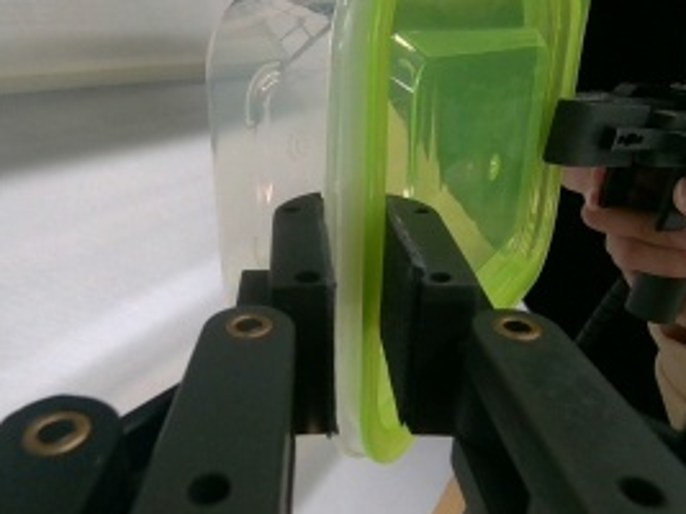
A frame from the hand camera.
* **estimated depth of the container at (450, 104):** 0.186 m
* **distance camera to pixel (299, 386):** 0.084 m
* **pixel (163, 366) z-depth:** 0.245 m
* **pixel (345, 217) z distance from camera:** 0.105 m
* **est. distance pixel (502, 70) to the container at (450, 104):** 0.023 m
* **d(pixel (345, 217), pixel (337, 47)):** 0.030 m
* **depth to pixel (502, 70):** 0.191 m
